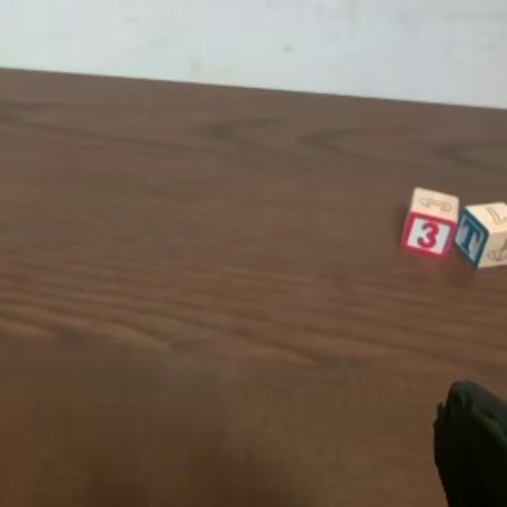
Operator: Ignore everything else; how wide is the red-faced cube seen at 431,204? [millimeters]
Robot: about 28 mm
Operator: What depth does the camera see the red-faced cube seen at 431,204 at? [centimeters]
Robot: about 39.4 cm
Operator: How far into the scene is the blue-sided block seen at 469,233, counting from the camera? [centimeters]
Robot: about 39.0 cm
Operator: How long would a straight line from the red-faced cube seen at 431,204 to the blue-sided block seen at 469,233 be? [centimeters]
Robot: about 2.9 cm
